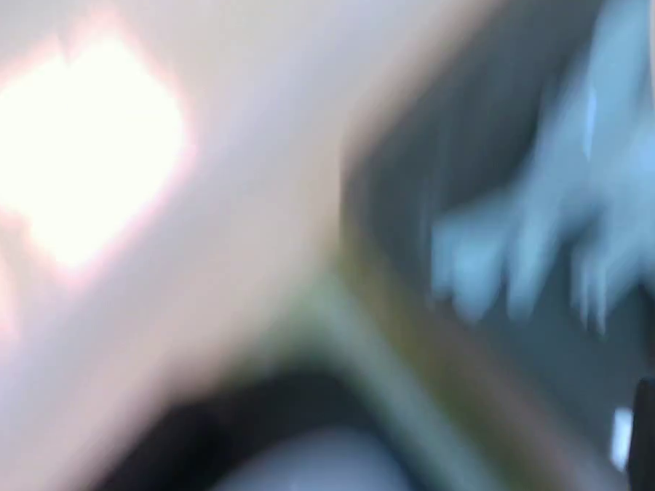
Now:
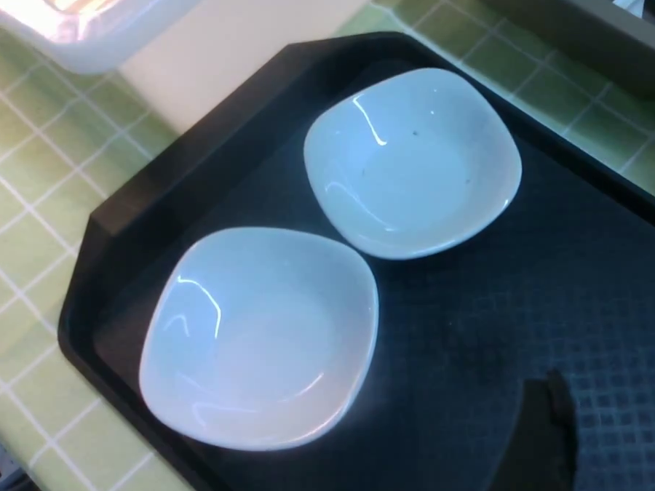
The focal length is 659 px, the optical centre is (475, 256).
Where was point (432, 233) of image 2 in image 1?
out of view
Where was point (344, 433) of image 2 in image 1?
out of view
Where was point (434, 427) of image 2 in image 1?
out of view
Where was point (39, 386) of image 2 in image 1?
out of view
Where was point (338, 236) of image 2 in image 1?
out of view
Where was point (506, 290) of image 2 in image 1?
out of view
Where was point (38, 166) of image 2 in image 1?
out of view
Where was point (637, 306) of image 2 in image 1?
out of view
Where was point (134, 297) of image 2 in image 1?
out of view
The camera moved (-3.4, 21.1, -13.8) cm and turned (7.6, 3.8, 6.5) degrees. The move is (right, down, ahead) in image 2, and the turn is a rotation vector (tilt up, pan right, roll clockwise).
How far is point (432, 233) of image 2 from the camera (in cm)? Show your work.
In image 1: out of view, so can't triangulate
Depth by eye ≈ 40.3 cm
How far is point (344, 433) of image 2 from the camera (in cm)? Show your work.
In image 1: out of view, so can't triangulate
Depth by eye ≈ 37.5 cm
